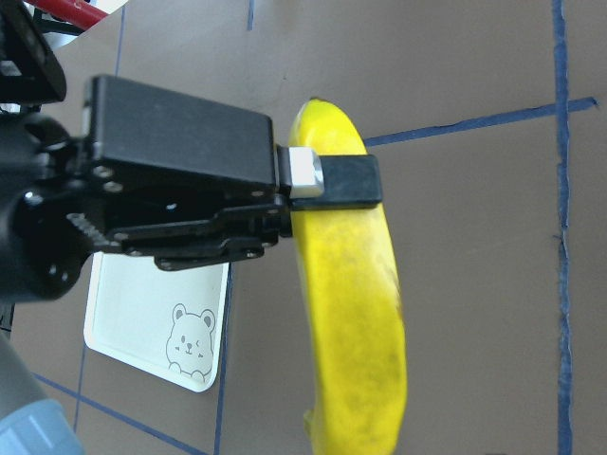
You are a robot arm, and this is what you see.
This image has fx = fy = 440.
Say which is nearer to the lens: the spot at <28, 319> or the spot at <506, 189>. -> The spot at <506, 189> is in front.
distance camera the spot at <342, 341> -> I'd say 18.8 centimeters.
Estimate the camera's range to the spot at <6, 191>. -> I'd say 15.7 centimeters.
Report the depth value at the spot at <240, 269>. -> That's 59.1 centimeters.
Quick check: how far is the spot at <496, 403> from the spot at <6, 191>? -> 38.0 centimeters or so.
